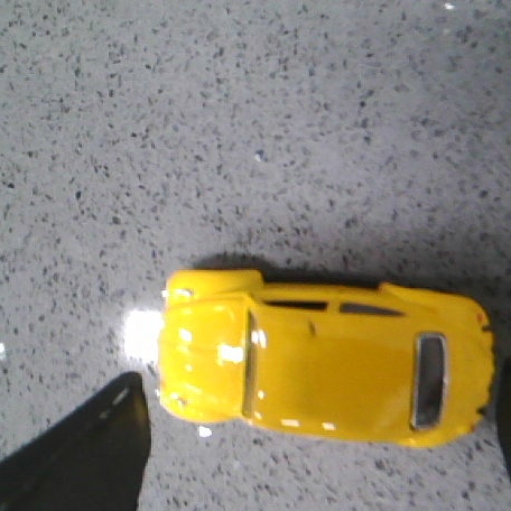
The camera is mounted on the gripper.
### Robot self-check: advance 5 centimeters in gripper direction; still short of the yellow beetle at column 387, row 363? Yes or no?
No.

